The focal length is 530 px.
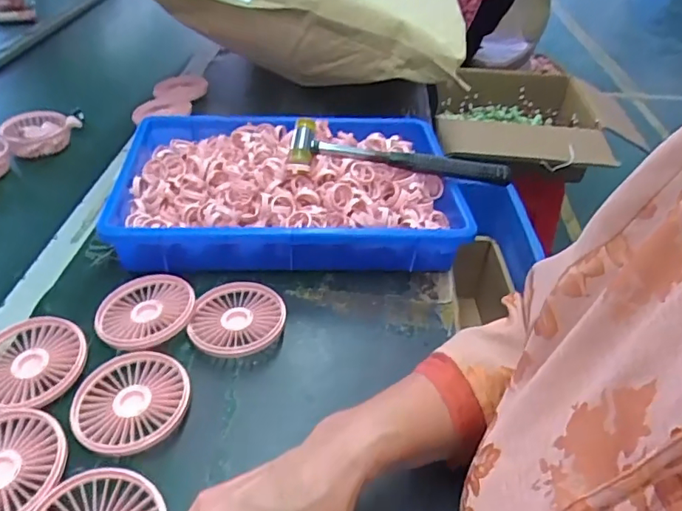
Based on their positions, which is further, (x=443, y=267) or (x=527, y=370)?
(x=443, y=267)

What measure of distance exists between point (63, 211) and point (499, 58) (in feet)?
5.282

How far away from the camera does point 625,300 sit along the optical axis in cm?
24.0

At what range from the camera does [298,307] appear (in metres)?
0.502

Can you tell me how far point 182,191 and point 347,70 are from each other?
339mm

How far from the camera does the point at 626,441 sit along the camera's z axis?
0.680ft

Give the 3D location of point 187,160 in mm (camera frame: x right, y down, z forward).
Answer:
(-170, -105, 571)

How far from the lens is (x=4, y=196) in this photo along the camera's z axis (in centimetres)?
67.8

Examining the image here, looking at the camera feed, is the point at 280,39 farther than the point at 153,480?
Yes

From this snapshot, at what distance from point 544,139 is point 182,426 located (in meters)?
0.991

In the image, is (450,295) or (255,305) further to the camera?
(450,295)

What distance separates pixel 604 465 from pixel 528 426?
48 millimetres

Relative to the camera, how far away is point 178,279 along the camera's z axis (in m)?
0.492

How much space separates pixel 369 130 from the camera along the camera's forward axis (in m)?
0.676

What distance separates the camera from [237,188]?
0.531 m

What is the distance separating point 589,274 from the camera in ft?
0.903

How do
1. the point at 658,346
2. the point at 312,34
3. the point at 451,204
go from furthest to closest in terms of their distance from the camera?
1. the point at 312,34
2. the point at 451,204
3. the point at 658,346

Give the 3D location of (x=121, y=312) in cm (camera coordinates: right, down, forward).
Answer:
(-20.2, 5.3, 47.2)

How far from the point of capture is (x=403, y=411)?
0.318m

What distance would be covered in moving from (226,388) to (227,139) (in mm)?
308

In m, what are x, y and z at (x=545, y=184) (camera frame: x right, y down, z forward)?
(0.422, -0.146, 1.113)

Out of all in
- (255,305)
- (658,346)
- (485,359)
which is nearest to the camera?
(658,346)

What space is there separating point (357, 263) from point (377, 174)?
0.340 feet
